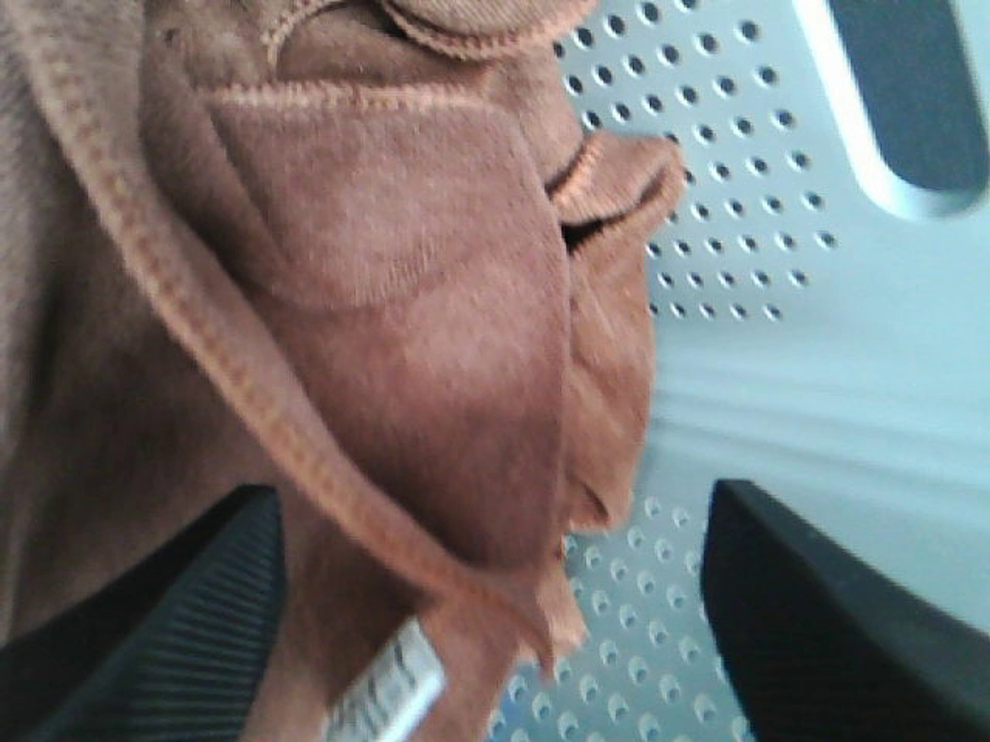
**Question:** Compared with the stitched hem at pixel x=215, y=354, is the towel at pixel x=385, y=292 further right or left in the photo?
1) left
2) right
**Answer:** 2) right

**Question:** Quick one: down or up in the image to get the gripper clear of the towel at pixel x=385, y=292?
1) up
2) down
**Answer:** 2) down

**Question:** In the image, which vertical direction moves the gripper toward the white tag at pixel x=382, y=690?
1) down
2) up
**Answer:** 1) down

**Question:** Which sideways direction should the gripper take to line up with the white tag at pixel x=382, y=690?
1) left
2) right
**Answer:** 1) left

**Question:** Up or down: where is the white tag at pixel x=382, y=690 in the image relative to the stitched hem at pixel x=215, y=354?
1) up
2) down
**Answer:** 2) down

